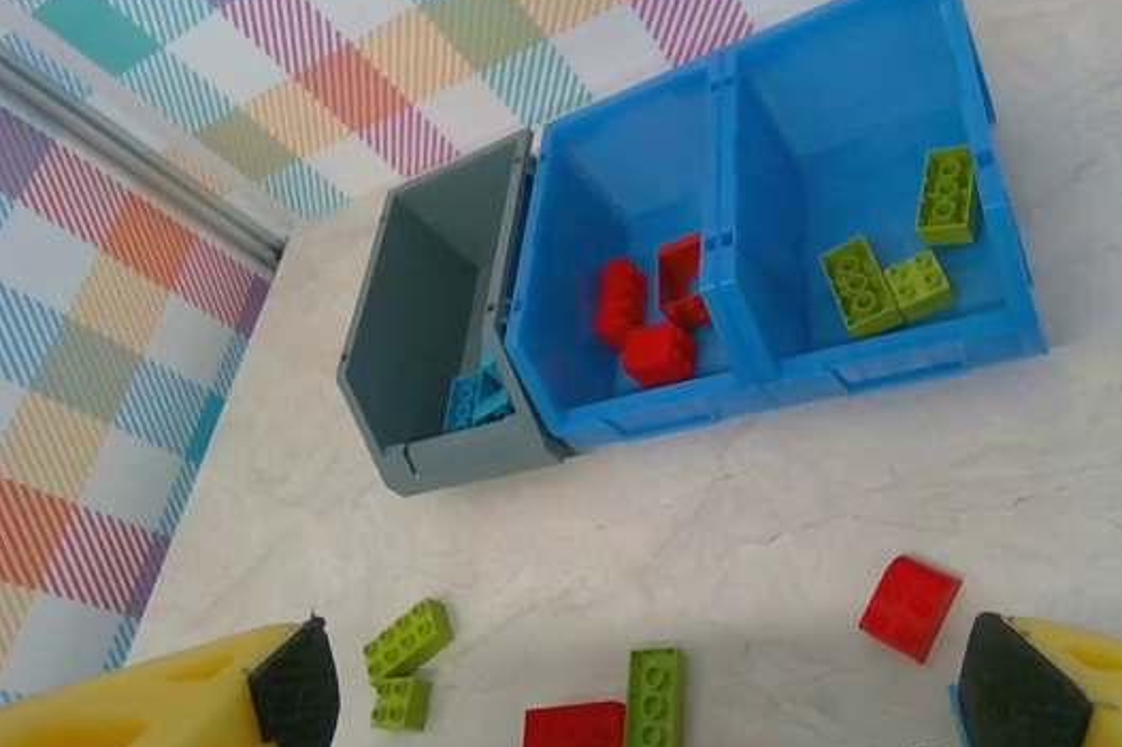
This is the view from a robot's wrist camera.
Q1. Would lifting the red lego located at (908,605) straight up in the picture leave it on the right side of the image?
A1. yes

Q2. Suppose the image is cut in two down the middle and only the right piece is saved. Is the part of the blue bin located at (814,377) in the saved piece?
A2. yes

